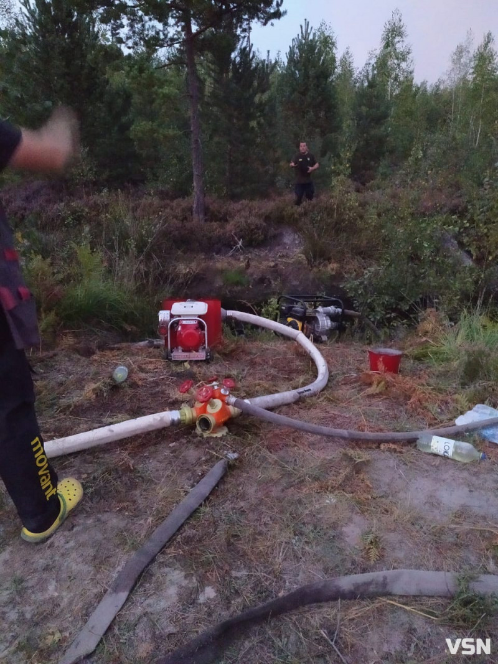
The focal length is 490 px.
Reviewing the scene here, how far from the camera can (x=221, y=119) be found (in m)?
12.0

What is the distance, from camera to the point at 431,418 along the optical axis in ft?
9.21

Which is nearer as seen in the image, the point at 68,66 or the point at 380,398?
the point at 380,398

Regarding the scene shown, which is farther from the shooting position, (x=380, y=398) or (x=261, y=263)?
(x=261, y=263)

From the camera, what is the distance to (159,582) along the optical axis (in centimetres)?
167

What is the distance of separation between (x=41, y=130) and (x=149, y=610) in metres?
1.58

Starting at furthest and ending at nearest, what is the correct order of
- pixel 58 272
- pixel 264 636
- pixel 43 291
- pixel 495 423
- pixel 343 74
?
pixel 343 74
pixel 58 272
pixel 43 291
pixel 495 423
pixel 264 636

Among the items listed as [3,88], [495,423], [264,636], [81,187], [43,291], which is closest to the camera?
[264,636]

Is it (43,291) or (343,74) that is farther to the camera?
(343,74)

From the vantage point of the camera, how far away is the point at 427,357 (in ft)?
12.6

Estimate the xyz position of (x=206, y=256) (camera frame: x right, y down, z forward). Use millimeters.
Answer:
(-799, -1432, 9328)

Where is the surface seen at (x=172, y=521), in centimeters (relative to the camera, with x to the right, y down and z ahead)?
(-30, 73, 190)

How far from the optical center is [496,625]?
1.48m

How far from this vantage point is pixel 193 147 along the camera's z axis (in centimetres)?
988

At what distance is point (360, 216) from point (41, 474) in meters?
8.90

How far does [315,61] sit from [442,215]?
9882 millimetres

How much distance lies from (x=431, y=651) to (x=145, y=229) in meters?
6.90

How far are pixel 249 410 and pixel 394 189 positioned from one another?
35.5ft

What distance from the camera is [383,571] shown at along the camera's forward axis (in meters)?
1.65

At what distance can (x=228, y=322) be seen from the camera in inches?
198

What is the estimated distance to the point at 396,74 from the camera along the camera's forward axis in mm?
26188

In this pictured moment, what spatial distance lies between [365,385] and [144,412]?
1457mm

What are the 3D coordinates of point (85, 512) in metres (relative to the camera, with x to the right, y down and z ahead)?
(-0.67, 0.74, 2.02)
